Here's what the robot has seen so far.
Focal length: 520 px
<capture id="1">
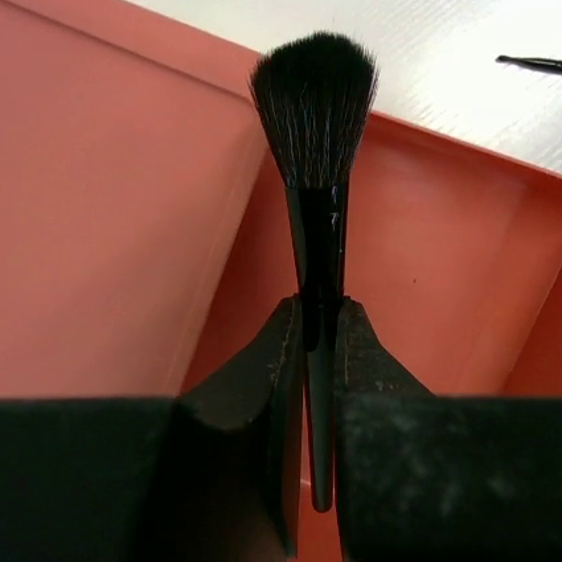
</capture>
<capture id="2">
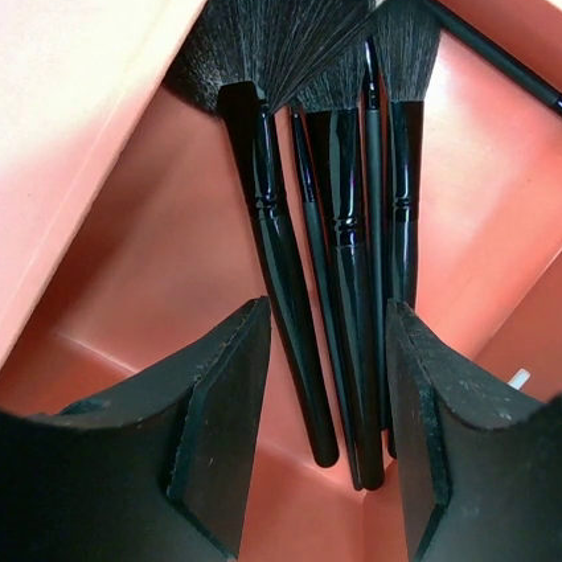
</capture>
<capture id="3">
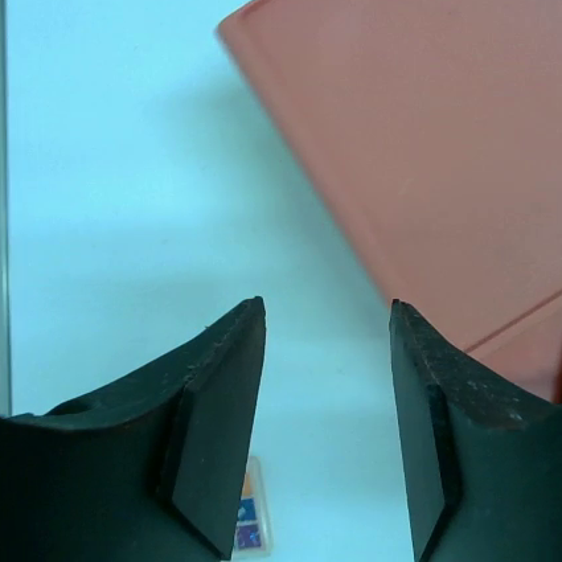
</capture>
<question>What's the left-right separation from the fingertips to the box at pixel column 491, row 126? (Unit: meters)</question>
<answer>0.072 metres right</answer>
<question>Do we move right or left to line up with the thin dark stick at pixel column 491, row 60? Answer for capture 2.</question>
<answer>right</answer>
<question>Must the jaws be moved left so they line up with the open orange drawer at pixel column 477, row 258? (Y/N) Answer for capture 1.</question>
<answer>N</answer>
